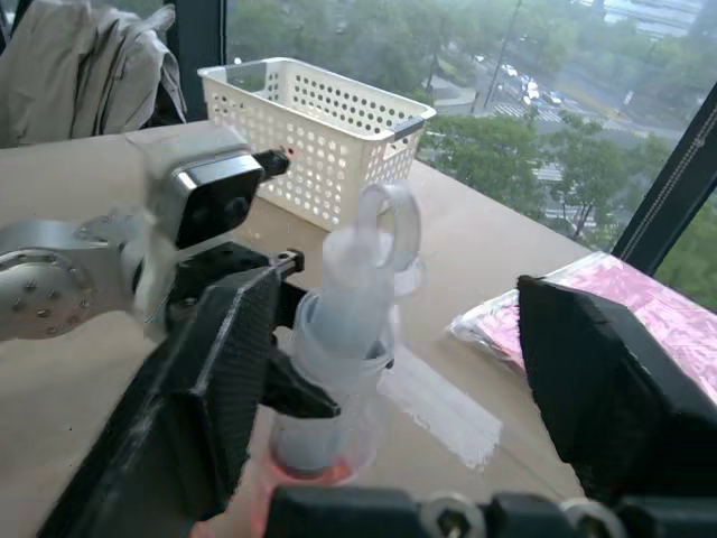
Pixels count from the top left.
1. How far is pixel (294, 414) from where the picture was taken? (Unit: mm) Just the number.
192
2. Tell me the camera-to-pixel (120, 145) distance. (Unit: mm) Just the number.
614
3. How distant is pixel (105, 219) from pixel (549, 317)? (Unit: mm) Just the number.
256
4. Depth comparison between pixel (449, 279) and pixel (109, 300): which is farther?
pixel (449, 279)
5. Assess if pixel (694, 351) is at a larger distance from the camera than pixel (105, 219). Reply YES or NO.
YES
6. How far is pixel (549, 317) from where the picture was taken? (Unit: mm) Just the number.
87
